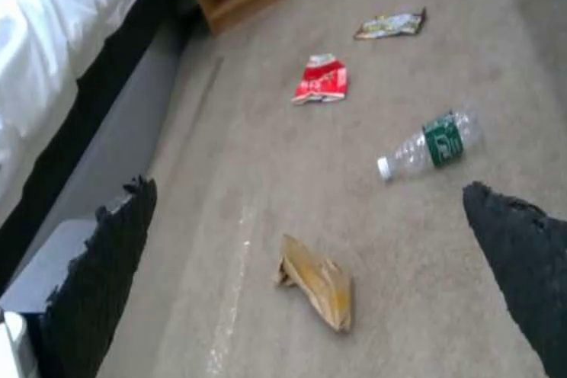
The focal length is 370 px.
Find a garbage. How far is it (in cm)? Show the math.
Position in the image: (320, 277)
Endpoints: (281, 253), (351, 309)
Size in the image = √((351 − 281)² + (309 − 253)²) = 90 px
Physical size ≈ 14.9 cm
Distance = focal length × physical size ÷ size in the image = 370 × 14.9 ÷ 90 = 61.3 cm
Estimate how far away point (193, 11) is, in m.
1.89
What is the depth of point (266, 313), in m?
0.68
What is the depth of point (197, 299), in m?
0.80
